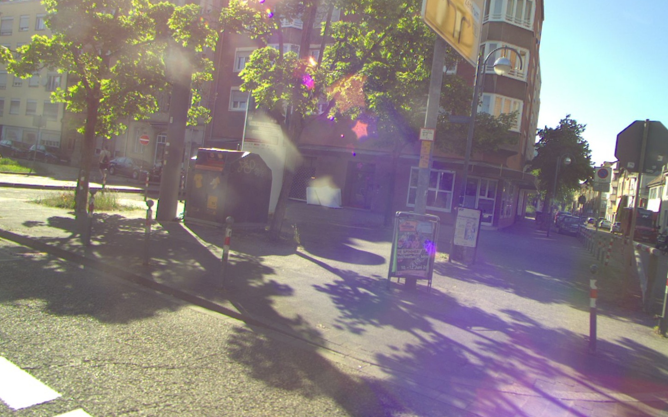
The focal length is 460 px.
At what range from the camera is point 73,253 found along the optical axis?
24.2 ft

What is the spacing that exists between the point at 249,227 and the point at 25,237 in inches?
172

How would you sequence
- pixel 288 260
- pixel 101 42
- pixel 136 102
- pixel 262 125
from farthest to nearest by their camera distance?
pixel 262 125, pixel 136 102, pixel 101 42, pixel 288 260

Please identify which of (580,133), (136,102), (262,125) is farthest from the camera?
(580,133)

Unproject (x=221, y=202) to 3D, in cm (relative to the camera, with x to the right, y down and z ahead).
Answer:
(-248, -14, 1046)

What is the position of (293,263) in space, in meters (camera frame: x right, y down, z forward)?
(-0.70, 0.94, 8.28)

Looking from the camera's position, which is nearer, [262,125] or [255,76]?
[255,76]

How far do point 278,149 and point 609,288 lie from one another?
380 inches

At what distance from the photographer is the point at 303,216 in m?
18.2

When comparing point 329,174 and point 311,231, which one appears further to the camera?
point 329,174

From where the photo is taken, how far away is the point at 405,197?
1029 inches

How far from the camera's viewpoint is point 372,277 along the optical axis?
7988mm

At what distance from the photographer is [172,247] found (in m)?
8.46

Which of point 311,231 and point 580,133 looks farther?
point 580,133

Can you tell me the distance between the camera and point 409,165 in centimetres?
2599

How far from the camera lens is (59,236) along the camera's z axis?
27.7 feet

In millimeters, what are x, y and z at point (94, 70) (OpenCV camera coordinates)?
(-6020, -3370, 12084)

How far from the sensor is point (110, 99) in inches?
465

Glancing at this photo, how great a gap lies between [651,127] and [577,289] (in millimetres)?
3512

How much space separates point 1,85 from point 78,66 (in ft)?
164

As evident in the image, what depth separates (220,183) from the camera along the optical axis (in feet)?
34.3

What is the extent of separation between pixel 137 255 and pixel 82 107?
7.40m

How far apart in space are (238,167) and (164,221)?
2.21 meters
